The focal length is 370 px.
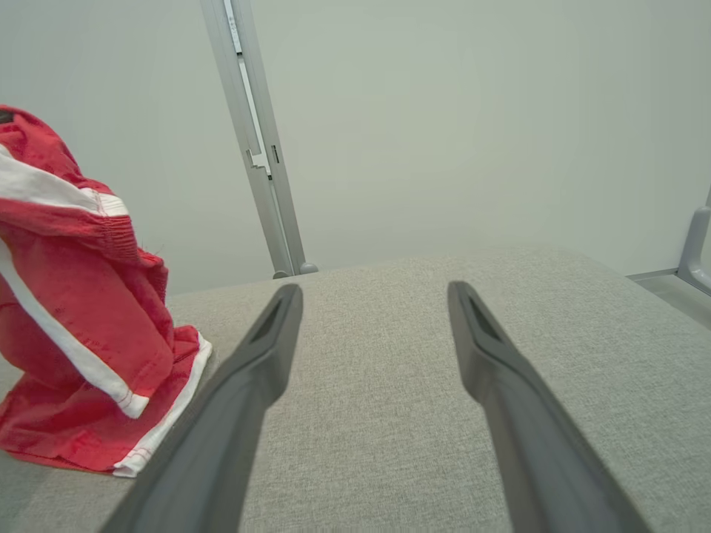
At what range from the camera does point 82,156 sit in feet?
2.229

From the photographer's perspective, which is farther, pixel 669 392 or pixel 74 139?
pixel 74 139

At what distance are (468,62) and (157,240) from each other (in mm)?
710

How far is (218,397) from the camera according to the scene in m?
0.072

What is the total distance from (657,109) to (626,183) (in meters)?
0.159

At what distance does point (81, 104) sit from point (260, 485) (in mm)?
735

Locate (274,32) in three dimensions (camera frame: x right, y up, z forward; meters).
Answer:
(-0.142, 0.411, 0.634)

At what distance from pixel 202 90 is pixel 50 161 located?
1.648 ft

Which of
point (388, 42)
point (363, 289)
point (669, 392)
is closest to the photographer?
point (669, 392)

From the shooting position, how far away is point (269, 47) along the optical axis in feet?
2.112

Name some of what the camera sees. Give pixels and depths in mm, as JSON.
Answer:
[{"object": "grey metal post", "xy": [258, 149], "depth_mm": 711}]

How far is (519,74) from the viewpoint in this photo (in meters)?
0.692

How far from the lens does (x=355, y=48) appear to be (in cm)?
65.5

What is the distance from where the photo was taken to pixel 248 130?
695mm

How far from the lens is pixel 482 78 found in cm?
69.1

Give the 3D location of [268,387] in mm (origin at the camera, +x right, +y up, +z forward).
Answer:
(-20, -27, 83)

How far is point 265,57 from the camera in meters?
0.649

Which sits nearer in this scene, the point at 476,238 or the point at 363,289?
the point at 363,289
